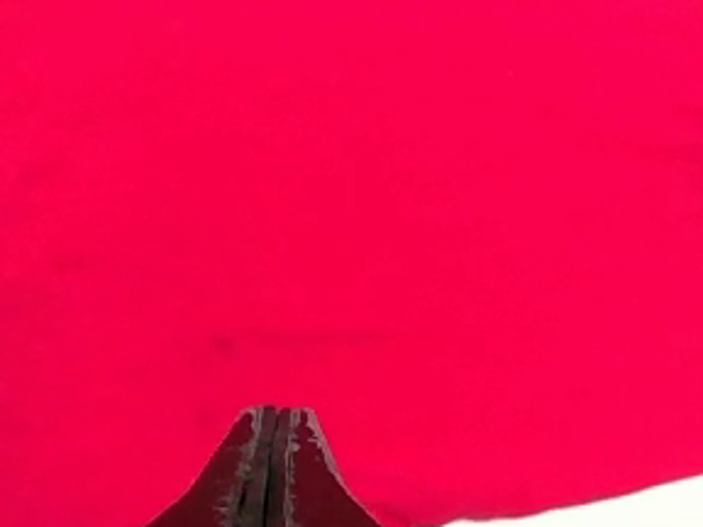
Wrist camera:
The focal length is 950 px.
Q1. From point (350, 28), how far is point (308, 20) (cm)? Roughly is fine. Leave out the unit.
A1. 2

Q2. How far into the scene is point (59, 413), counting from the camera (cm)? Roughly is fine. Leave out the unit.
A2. 32

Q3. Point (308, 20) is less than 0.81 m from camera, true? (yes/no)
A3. yes

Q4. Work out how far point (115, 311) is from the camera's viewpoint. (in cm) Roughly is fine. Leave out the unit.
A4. 34

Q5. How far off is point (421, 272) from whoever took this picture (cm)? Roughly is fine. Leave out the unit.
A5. 39

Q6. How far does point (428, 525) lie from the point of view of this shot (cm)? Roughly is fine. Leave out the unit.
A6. 37

